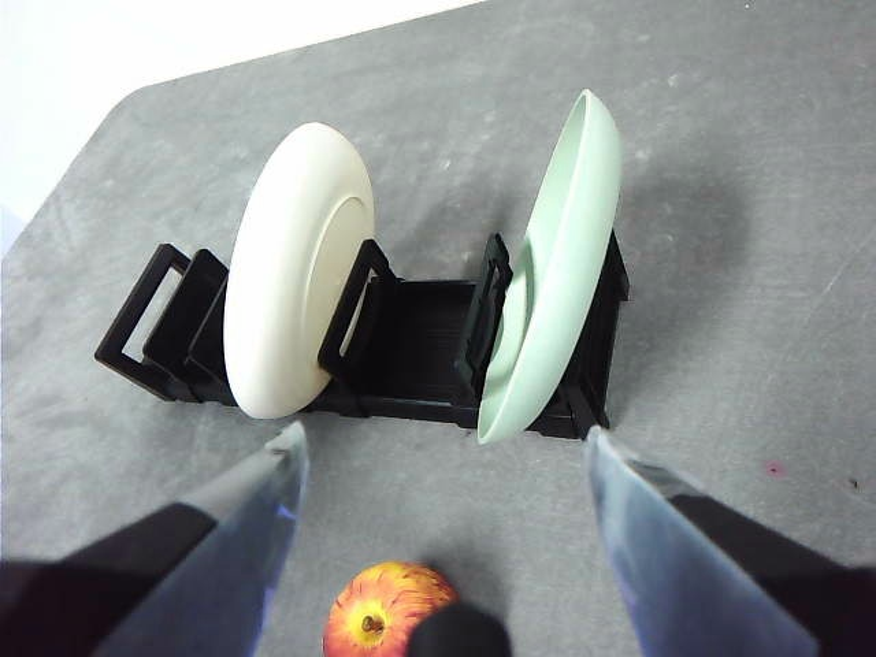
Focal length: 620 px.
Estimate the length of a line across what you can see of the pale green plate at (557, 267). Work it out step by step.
Actual span ≈ 16.1 cm
Opposite edges: (501, 438), (609, 114)
Apparent span = √((609 − 501)² + (438 − 114)²) = 342 px
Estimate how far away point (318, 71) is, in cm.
76.9
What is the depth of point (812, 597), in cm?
6.1
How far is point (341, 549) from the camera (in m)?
0.407
